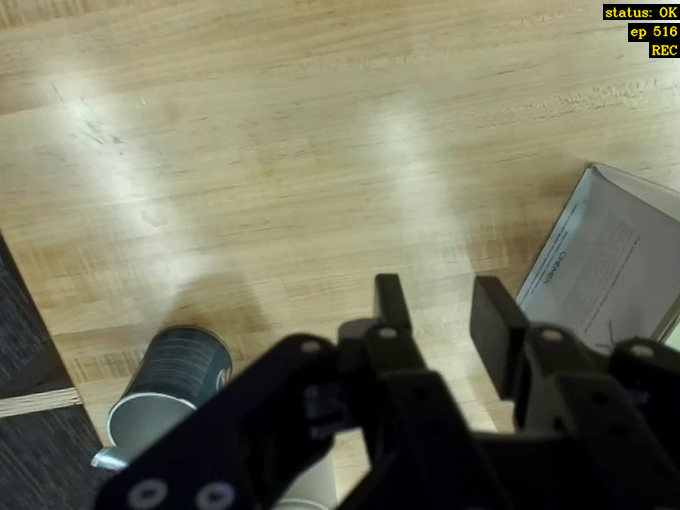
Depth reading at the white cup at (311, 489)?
42.2 cm, roughly.

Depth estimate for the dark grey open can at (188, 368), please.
40.3 cm, roughly.

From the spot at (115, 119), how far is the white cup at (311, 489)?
Close to 32.2 cm.

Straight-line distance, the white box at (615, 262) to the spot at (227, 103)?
I get 27.5 cm.

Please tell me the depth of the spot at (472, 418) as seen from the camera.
The camera is 48.4 cm from the spot at (472, 418).

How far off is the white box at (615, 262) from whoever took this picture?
Depth: 30.6 cm.

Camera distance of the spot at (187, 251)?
It's 41.9 cm away.

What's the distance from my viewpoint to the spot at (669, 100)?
36.4 cm or so.

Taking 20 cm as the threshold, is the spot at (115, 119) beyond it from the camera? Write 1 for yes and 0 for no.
1

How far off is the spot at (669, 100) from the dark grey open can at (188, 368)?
They're about 40.4 cm apart.

